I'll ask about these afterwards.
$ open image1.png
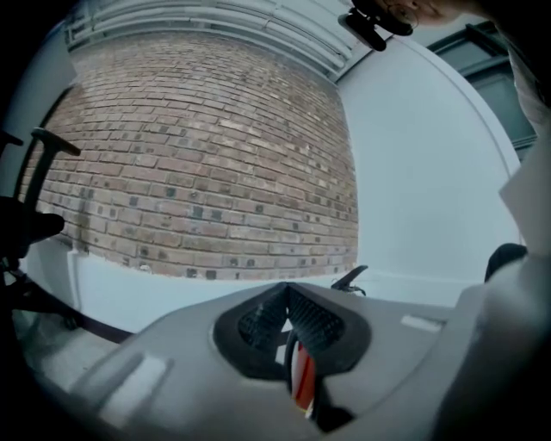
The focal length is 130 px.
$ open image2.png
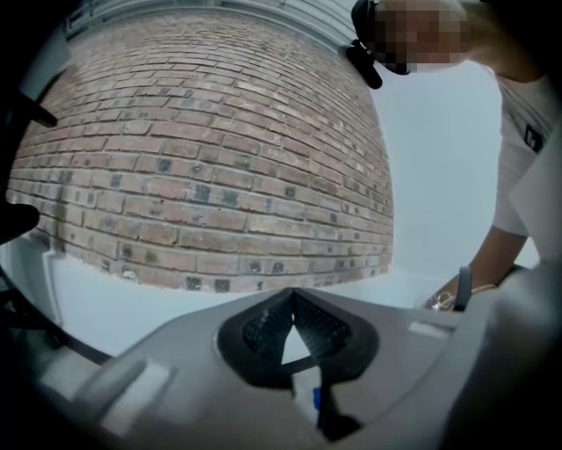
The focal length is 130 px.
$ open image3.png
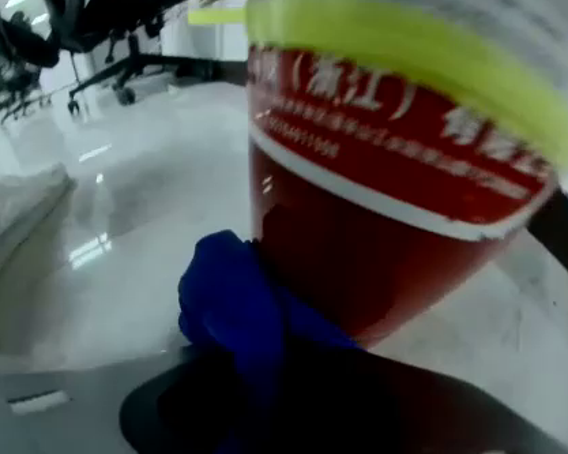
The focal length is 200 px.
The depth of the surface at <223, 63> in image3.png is 66.2 cm.
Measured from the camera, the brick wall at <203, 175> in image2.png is 30.9 cm away.
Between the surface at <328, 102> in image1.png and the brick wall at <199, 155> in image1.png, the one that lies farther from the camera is the surface at <328, 102> in image1.png.
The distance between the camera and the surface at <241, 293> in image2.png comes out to 33.5 cm.
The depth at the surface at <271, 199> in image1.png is 60.4 cm.
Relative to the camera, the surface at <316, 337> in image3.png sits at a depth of 9.2 cm.
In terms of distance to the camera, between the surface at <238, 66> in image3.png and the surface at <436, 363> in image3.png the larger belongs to the surface at <238, 66> in image3.png.
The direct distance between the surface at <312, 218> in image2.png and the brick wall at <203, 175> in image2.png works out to 35.8 cm.
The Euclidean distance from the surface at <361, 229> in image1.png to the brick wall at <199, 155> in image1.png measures 110.2 cm.
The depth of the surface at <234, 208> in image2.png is 34.1 cm.
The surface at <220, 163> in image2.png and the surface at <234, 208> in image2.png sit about 13.3 cm from each other.
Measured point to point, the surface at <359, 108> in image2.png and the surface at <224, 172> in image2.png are 102.1 cm apart.
